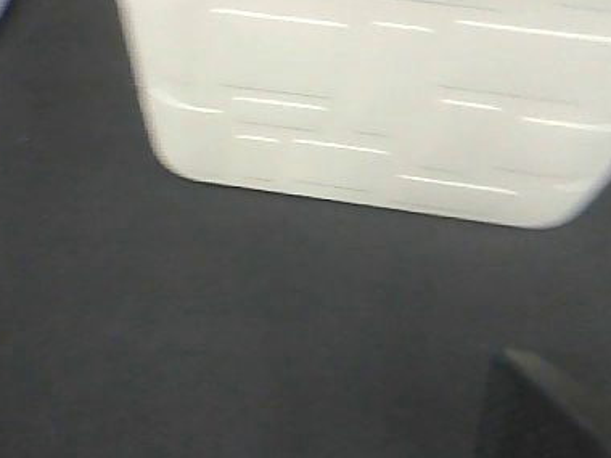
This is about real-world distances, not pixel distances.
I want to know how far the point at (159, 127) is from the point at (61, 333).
10.2cm

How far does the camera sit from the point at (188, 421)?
33.0cm

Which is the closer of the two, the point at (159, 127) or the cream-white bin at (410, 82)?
The cream-white bin at (410, 82)

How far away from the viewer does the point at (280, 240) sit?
37.9cm

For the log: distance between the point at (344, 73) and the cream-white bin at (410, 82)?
2.5cm

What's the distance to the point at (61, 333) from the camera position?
34.6cm

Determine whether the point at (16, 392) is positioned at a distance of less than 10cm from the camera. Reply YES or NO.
NO

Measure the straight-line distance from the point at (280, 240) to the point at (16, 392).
13.5cm

